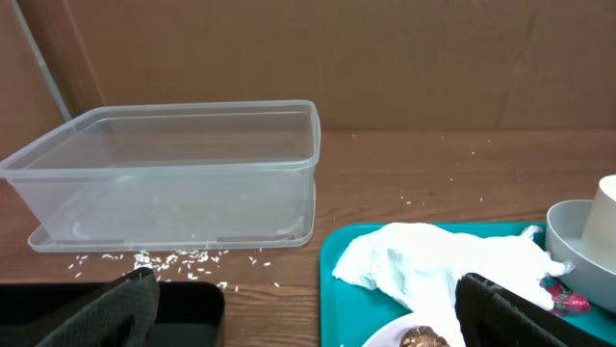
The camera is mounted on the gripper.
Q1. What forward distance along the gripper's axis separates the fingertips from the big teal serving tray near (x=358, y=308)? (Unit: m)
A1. 0.120

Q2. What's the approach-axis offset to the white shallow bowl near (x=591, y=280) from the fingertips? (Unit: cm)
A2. 11.8

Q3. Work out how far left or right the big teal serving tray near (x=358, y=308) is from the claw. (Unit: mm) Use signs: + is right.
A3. +43

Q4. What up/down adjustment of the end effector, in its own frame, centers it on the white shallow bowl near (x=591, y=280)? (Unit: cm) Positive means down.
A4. +11.5

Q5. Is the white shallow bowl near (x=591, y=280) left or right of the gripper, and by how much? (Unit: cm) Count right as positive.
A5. +22.9

